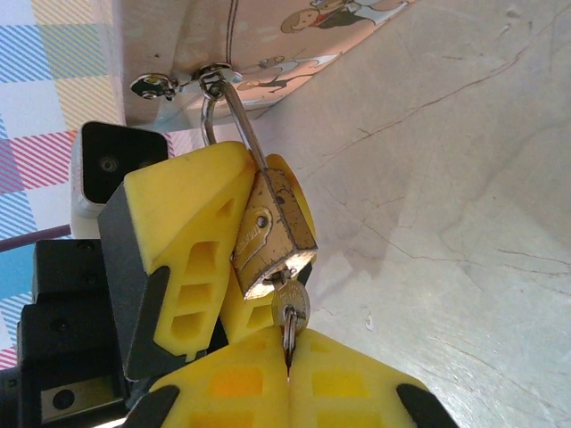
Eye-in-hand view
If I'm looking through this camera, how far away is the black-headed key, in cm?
I don't see a black-headed key.
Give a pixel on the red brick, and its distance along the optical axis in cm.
There isn't a red brick in this view.
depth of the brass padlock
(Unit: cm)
Maybe 9.3cm.
